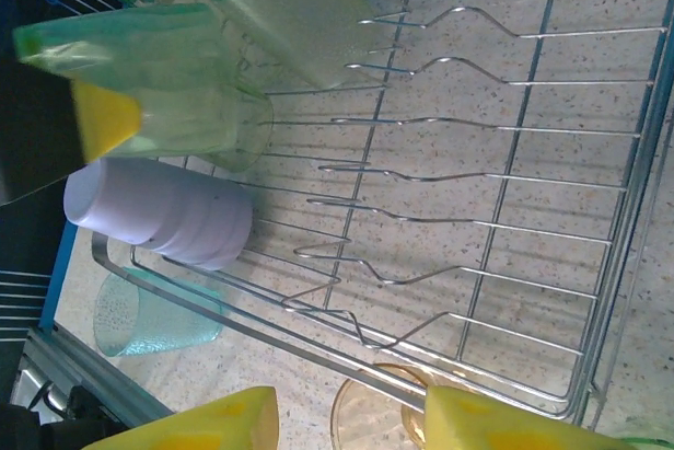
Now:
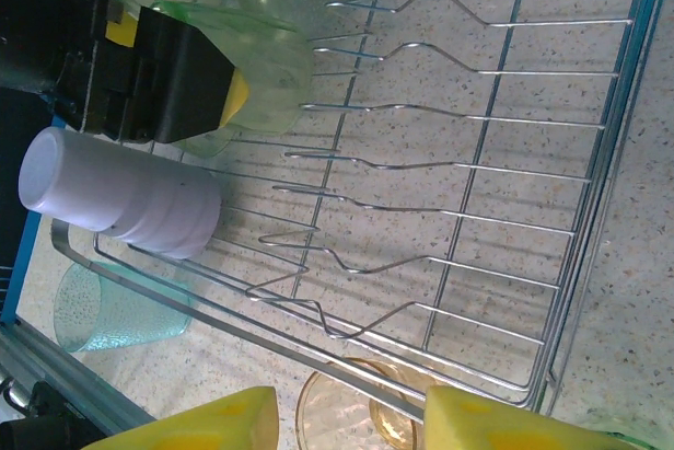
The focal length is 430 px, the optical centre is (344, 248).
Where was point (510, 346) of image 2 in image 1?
[544, 354]
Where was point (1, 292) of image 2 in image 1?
[40, 299]
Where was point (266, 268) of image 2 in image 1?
[297, 278]
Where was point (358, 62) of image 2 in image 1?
[387, 76]
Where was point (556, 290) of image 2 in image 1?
[593, 299]
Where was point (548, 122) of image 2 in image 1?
[581, 130]
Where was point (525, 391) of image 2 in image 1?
[563, 401]
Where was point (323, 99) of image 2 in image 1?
[351, 109]
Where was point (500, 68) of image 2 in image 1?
[531, 78]
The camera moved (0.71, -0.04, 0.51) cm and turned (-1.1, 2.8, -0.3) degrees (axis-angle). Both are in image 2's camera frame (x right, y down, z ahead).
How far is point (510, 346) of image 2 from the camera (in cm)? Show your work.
In image 1: (544, 354)
Lens distortion: small
Without the rotation = (544, 354) rotated by (1.1, -2.8, 0.3) degrees = (518, 344)
Disparity in x = 518 - 510 = 8 px, too small to triangulate
Depth ~ 25.9 cm
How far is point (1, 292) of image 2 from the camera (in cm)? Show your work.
In image 1: (40, 299)
Lens distortion: small
Without the rotation = (40, 299) rotated by (1.1, -2.8, 0.3) degrees = (8, 291)
Disparity in x = 8 - 1 = 7 px, too small to triangulate
Depth ~ 68.5 cm
